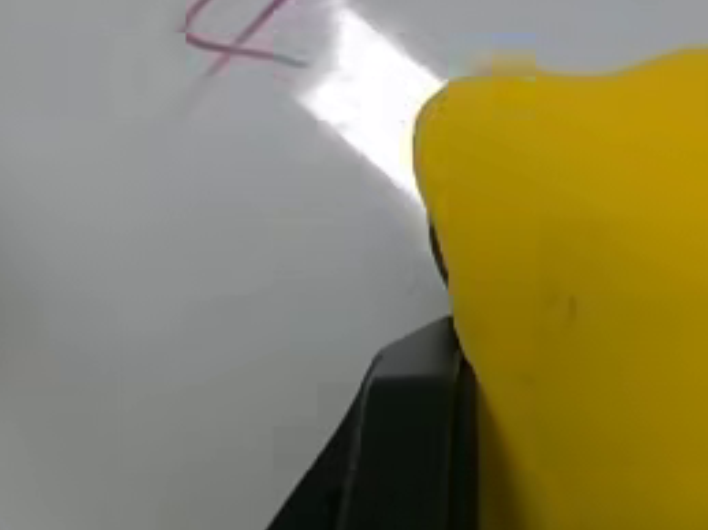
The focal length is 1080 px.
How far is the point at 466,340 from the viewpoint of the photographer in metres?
0.084

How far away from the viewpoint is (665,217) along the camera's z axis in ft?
0.276

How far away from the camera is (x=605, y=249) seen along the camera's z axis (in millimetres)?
83

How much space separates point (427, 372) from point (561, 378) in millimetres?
10

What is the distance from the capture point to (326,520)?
7.2 centimetres

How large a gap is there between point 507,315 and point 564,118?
0.019m

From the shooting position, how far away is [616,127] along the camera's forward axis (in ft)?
0.292

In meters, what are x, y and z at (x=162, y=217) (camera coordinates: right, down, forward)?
(-0.033, -0.008, 0.195)

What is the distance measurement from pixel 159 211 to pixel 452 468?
130 millimetres

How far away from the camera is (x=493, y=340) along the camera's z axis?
0.272 ft

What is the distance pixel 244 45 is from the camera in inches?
7.87

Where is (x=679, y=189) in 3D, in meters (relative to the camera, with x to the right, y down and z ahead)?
(0.026, -0.006, 0.085)

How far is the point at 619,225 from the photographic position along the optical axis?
0.276 ft

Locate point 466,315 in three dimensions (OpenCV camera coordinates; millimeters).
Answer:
(9, 4, 84)

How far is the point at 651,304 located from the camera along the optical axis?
0.081 meters
